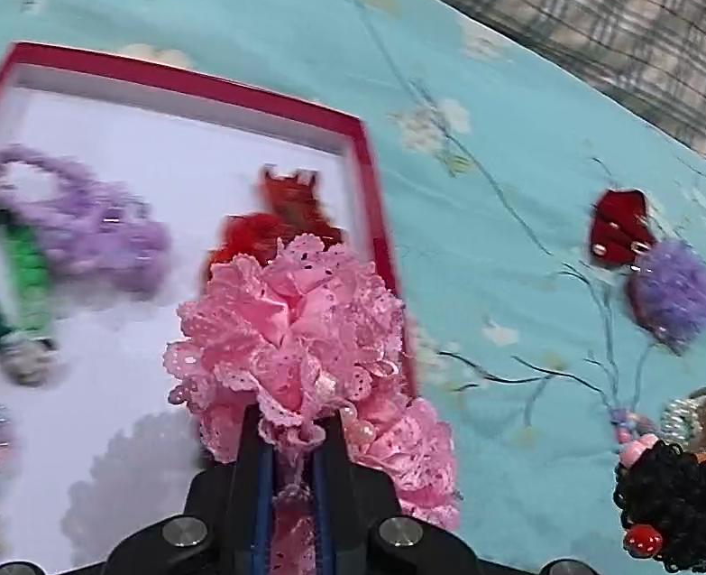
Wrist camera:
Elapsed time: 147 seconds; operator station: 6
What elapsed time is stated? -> 147 seconds
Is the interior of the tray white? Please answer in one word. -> Yes
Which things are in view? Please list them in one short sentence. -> In view are a gripper, a pink lace accessory, a rimmed tray, several colourful fuzzy or ruffled accessories, a floral turquoise cloth and a plaid fabric.
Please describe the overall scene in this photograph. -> A black gripper holds a ruffled pink lace accessory above the edge of a white tray with a dark pink rim. Purple, green and red items lie in the tray, while further decorative items rest to the right on a turquoise cloth with a floral and branch pattern. A plaid fabric is visible in the upper right corner.
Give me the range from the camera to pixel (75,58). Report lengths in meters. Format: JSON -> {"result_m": 0.259}
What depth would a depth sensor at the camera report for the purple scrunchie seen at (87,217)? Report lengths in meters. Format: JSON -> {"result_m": 0.220}
